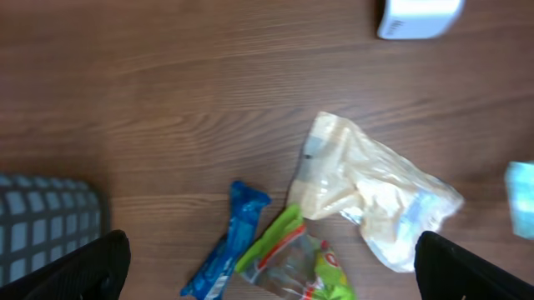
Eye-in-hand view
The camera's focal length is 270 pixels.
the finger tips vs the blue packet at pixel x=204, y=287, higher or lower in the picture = higher
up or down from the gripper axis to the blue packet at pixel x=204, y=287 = down
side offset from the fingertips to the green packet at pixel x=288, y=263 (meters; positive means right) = 0.025
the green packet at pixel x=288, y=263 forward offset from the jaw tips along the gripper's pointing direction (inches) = 6.6
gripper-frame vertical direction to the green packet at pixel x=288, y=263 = down
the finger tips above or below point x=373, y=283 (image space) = above
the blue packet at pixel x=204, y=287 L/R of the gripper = left
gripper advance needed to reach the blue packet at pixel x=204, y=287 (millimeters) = 172
